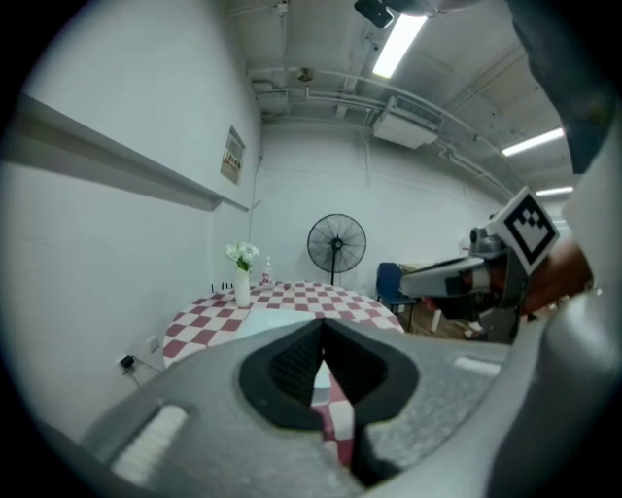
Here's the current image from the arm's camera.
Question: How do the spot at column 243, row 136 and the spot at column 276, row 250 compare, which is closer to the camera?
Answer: spot at column 243, row 136

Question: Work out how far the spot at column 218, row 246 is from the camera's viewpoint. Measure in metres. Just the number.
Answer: 1.35

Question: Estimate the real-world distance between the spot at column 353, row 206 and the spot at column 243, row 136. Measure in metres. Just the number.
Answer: 1.75

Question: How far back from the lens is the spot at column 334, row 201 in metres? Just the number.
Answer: 2.10

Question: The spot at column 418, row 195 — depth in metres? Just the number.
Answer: 2.24

